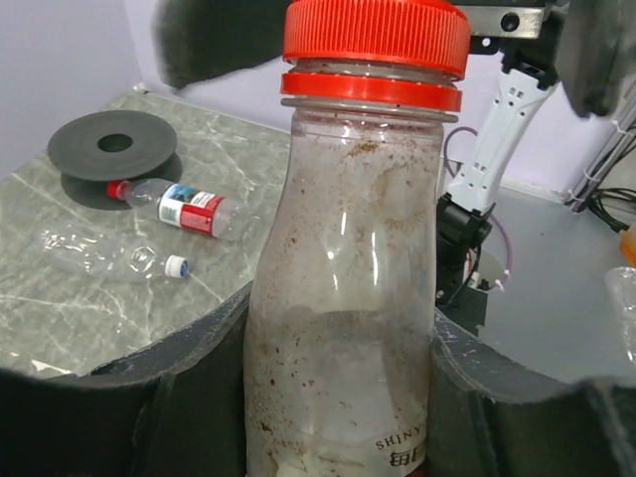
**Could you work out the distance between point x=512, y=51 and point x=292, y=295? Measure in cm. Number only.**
48

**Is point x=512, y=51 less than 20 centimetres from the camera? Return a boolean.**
false

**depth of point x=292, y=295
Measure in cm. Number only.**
9

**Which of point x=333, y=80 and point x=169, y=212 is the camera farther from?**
point x=169, y=212

